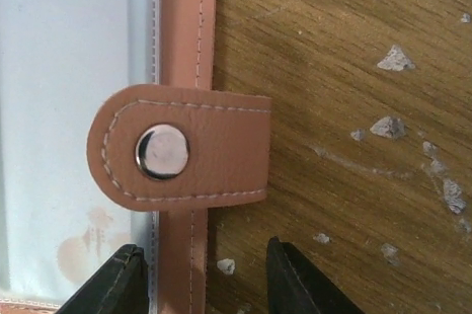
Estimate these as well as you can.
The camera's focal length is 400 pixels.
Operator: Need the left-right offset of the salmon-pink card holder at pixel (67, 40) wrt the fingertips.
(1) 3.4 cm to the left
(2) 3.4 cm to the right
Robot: 1
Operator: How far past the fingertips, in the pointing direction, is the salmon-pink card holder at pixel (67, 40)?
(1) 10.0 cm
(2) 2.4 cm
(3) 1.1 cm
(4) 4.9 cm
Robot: 2
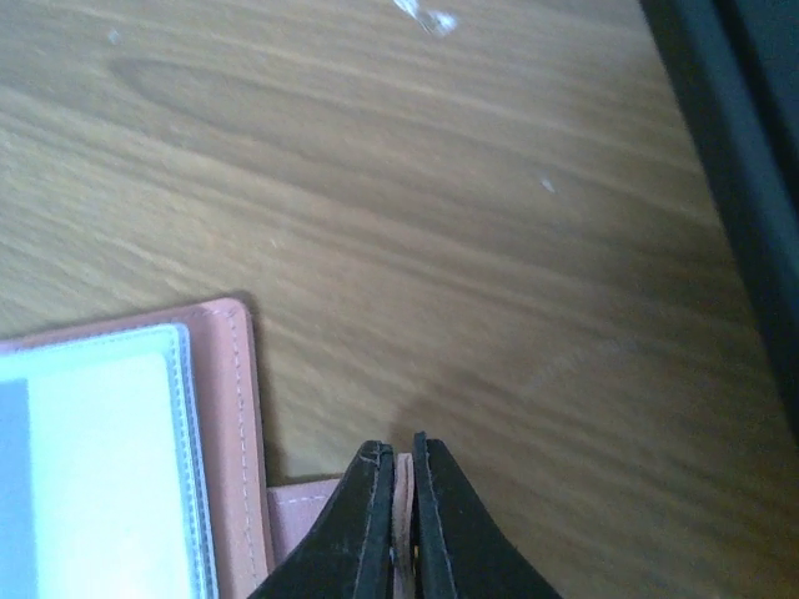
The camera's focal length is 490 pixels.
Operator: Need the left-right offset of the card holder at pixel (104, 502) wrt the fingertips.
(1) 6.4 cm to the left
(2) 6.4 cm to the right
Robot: 1
